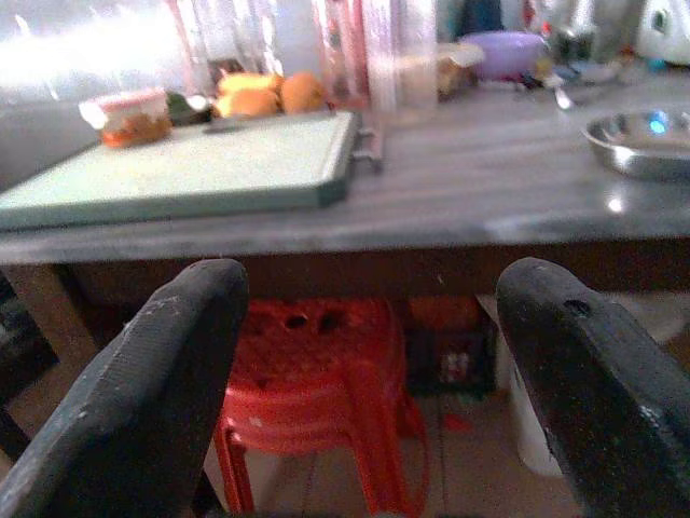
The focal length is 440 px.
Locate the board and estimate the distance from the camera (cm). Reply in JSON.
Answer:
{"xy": [195, 166], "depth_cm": 46.0}

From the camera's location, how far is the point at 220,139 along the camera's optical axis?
1.804ft

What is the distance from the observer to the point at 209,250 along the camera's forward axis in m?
0.34

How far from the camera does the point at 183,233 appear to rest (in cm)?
35.9

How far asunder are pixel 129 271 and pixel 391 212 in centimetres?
22.8

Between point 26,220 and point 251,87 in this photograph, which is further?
point 251,87

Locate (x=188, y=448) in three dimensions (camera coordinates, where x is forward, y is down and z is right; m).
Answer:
(0.069, 0.030, -0.025)

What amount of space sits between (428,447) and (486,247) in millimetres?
747

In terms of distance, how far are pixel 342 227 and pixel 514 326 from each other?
0.820 ft

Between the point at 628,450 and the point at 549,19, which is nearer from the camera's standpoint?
the point at 628,450

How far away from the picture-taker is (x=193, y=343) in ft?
0.22

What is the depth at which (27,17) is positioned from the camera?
921 millimetres

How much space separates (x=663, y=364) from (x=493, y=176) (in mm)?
341

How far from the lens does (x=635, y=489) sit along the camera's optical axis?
0.190ft

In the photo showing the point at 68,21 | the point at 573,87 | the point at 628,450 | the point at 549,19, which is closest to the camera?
the point at 628,450

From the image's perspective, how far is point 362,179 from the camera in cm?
40.5

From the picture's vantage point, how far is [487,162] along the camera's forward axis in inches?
16.10

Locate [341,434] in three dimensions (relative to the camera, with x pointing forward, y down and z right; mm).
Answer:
(551, 223, -8)
